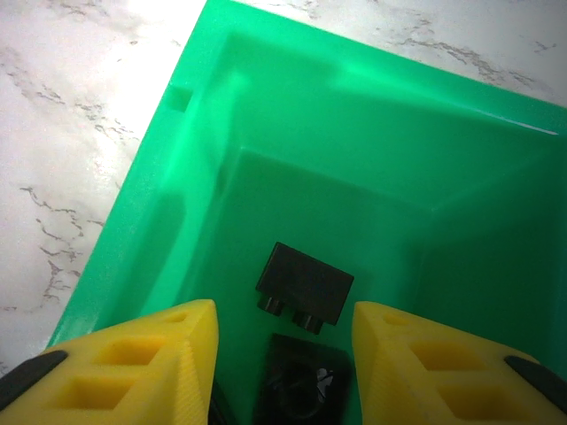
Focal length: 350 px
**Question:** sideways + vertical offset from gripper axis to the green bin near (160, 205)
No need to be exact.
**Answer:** left: 31 mm, up: 32 mm

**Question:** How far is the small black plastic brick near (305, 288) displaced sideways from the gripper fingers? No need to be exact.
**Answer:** right: 7 mm

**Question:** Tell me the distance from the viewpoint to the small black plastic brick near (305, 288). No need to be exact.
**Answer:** 125 mm

